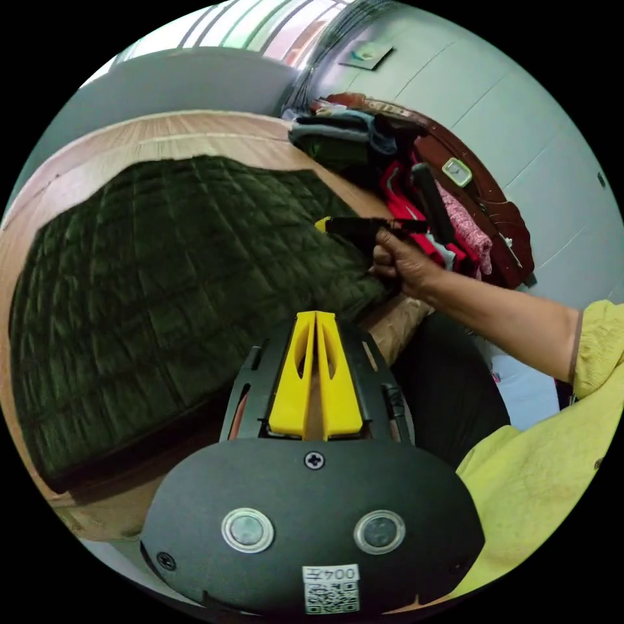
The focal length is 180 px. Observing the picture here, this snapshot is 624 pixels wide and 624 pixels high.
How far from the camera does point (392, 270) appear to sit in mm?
252

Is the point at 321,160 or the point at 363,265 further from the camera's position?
the point at 321,160

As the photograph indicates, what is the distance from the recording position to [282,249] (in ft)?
0.663

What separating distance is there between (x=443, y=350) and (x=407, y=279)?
212 millimetres

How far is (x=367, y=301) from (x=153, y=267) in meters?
0.240

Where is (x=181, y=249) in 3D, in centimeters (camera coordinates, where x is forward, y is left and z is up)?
(14.7, 13.1, 6.7)

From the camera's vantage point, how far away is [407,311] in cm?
34.5

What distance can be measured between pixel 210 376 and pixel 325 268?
0.170 meters

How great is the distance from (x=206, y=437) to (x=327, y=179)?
71.4 cm

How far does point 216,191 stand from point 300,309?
22.1cm

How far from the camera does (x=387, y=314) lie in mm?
304

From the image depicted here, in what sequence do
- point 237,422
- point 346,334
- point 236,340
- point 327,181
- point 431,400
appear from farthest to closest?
point 327,181
point 431,400
point 236,340
point 346,334
point 237,422

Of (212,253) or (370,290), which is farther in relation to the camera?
(370,290)

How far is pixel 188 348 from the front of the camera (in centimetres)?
11.3

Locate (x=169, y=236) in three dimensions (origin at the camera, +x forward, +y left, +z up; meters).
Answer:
(0.148, 0.152, 0.086)

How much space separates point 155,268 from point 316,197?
1.029 feet

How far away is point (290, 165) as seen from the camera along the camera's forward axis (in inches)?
18.04

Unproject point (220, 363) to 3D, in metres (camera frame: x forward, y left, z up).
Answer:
(0.121, 0.067, -0.033)

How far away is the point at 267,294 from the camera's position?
16.3cm

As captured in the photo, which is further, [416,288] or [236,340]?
[416,288]

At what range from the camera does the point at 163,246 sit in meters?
0.140

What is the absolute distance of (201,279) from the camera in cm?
14.2

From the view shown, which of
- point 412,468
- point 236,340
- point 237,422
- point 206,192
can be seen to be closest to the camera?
point 412,468
